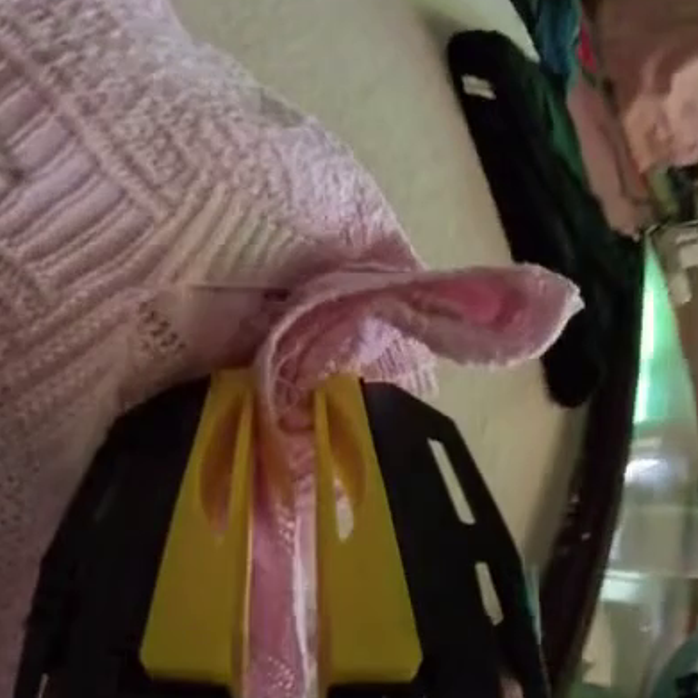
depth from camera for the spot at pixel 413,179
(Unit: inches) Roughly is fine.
That's 10in.
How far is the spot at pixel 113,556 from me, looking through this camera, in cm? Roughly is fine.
Somewhere near 7cm.
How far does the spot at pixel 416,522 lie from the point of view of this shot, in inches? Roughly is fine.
Its depth is about 3in.
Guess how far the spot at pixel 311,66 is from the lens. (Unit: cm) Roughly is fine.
Approximately 22cm.
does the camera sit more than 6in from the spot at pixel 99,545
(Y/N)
N
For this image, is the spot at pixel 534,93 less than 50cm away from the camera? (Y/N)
Y
